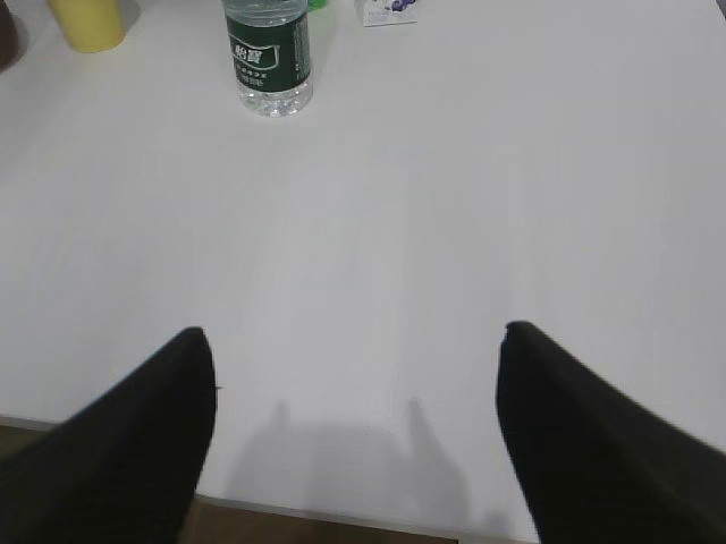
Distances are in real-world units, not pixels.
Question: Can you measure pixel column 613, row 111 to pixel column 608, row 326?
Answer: Around 19.5 centimeters, point to point.

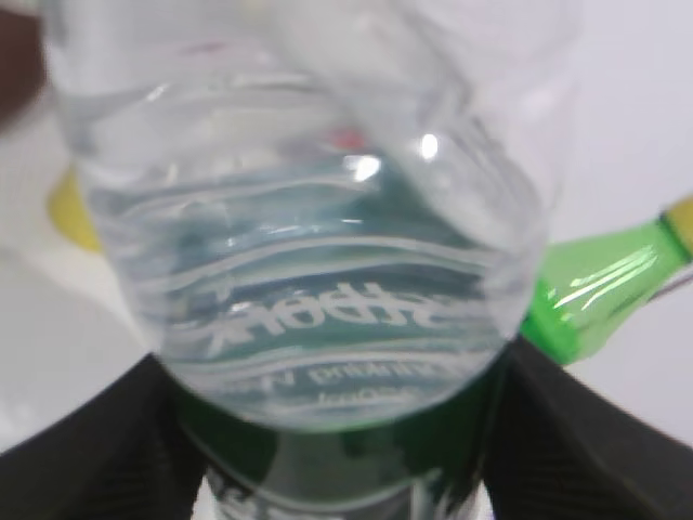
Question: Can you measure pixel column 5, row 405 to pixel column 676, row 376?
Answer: Around 38.9 centimeters, point to point.

